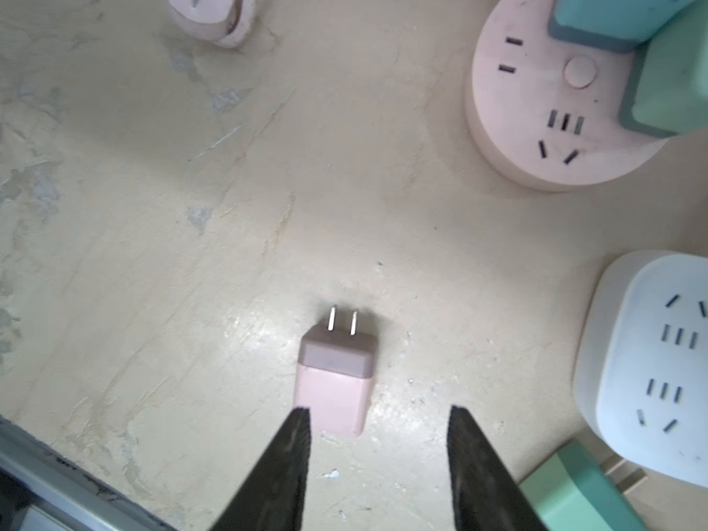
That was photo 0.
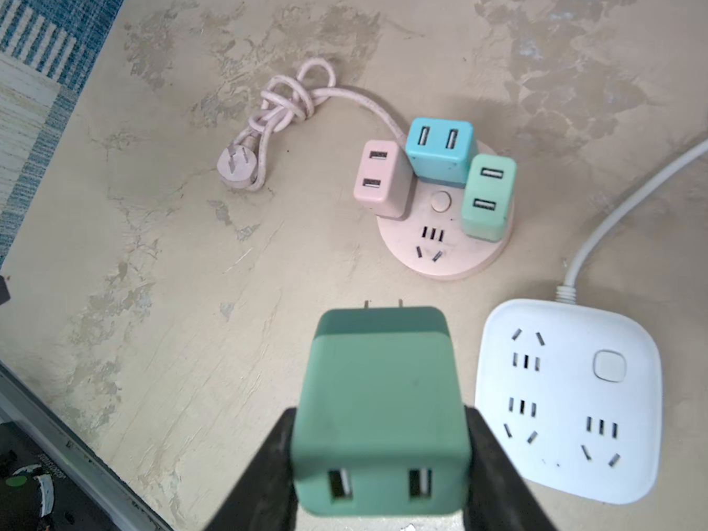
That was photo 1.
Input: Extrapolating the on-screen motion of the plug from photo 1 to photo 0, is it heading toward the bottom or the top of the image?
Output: The bottom.
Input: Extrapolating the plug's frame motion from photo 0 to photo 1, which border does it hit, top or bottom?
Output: Top.
